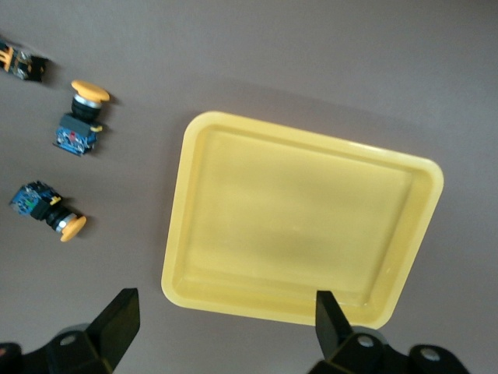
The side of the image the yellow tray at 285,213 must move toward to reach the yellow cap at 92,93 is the left.
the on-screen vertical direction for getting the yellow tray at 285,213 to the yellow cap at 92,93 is up
